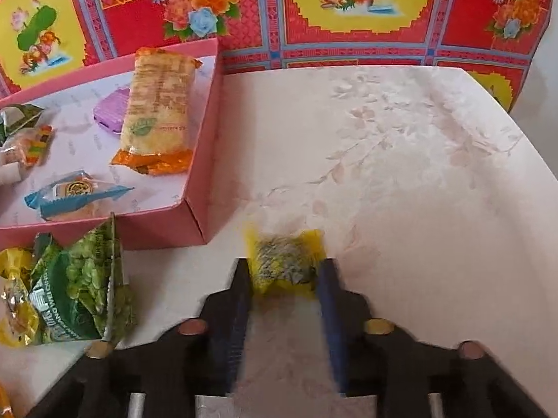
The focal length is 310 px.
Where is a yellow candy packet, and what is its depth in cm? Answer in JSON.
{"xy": [282, 262], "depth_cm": 11.8}
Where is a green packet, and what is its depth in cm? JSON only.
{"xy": [79, 294], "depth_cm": 9.8}
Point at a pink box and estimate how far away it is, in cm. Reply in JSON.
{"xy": [178, 223], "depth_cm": 12.7}
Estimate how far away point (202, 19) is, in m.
0.22
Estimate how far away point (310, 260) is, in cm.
12.0
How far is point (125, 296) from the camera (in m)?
0.11
